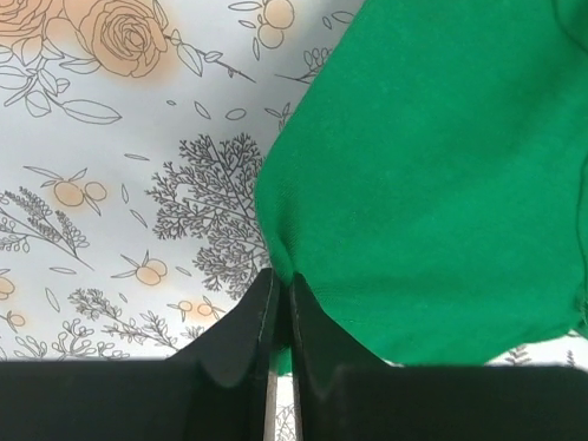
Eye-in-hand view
the point at (451, 114) camera depth (m)	0.17
the point at (326, 272) camera range (m)	0.20
depth to the point at (115, 215) (m)	0.19
